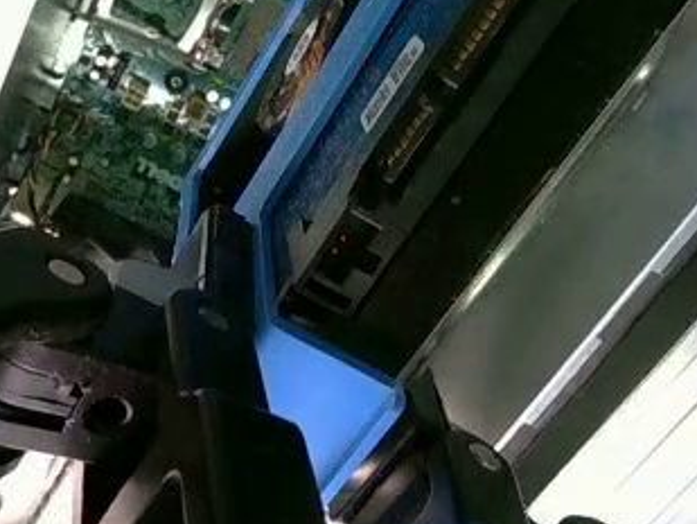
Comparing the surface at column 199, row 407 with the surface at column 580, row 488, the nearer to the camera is the surface at column 199, row 407.
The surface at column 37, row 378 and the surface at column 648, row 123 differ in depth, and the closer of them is the surface at column 37, row 378.
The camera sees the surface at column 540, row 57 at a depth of 130 millimeters.
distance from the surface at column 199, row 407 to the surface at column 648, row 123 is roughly 383 millimeters
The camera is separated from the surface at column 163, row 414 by 101 millimeters.
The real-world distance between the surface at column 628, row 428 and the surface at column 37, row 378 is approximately 534 millimeters.
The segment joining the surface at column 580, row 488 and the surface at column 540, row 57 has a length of 515 millimeters.
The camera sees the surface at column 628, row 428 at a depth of 580 millimeters.
